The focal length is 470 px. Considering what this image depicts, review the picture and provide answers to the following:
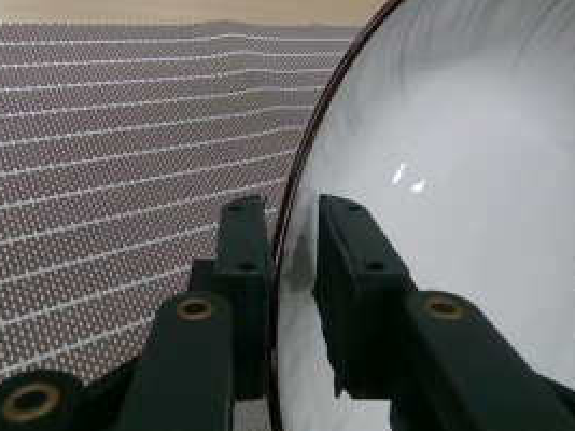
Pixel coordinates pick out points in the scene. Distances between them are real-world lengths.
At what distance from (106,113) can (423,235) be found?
0.131m

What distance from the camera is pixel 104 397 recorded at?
6.2 centimetres

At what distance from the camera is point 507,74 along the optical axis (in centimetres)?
16.7

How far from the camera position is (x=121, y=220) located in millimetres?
162

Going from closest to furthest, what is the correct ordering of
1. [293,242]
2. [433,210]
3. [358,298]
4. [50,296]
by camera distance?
[358,298], [293,242], [50,296], [433,210]

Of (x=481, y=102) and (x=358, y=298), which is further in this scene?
(x=481, y=102)

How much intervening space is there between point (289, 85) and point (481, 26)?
11.6 centimetres

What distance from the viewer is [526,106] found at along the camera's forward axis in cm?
17.3

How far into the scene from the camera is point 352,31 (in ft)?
1.016

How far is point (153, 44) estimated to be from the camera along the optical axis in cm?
21.9

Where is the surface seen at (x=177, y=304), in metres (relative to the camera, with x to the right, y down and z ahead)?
(-0.017, 0.014, 0.070)

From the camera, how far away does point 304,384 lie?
0.105 meters

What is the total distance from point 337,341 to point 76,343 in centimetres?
8.9

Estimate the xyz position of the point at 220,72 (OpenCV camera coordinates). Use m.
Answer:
(-0.034, -0.071, 0.230)

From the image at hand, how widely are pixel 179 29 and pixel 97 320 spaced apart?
15.8cm

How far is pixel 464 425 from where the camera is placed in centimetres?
5.3

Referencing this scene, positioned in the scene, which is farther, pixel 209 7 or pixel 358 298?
pixel 209 7

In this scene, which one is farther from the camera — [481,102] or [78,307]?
[481,102]

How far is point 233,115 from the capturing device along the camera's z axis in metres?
0.217

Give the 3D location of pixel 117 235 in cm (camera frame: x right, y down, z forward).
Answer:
(-5.9, 0.7, 15.9)

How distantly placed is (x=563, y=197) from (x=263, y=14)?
18.7cm

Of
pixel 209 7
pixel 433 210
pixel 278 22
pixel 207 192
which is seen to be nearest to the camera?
pixel 433 210

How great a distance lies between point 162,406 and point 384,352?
0.039 metres
